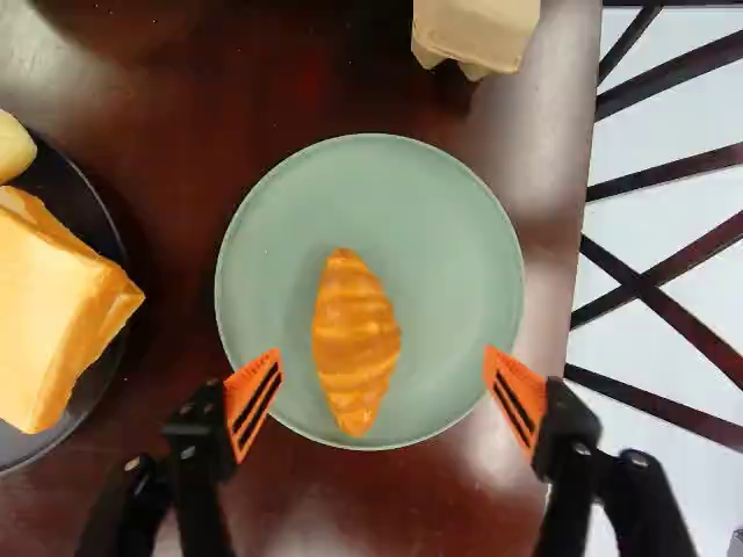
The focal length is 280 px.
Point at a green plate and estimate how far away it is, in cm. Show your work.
Pixel: (453, 232)
Endpoints: (286, 426), (447, 153)
Apparent size = √((447 - 286)² + (426 - 153)²) = 317 px
Actual size ≈ 25.4 cm
Distance = focal length × actual size / apparent size = 280 × 25.4 / 317 = 22.4 cm
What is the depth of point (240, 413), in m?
0.131
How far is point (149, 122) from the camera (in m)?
0.201
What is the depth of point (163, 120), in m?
0.202
